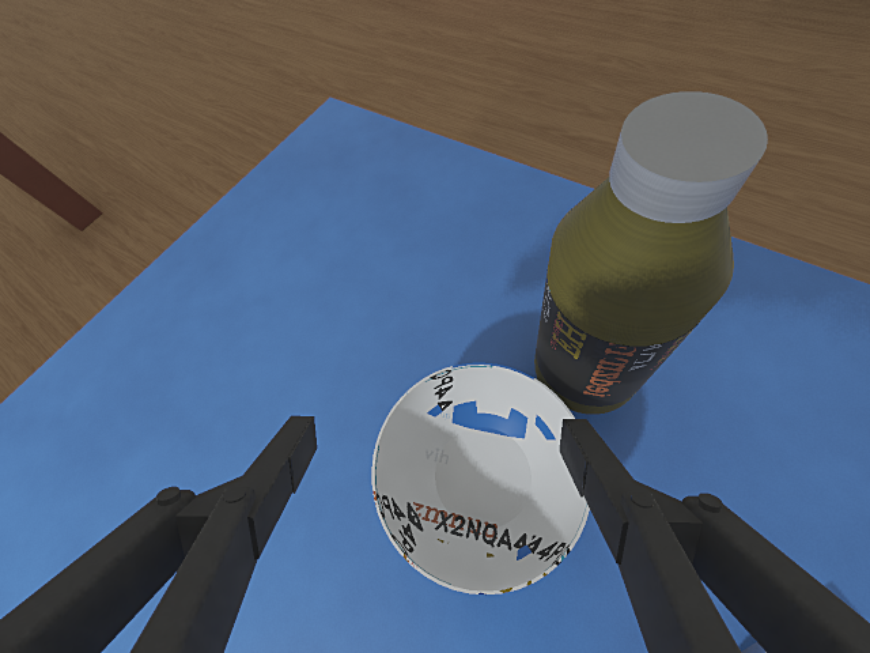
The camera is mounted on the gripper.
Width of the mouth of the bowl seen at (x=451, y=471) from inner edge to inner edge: 3.5 inches
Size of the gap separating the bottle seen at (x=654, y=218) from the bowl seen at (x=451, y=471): 0.3 inches
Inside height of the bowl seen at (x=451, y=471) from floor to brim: 1.4 inches
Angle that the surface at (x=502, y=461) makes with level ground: 0°
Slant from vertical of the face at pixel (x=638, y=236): 27°
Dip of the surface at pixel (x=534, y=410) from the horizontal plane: 59°
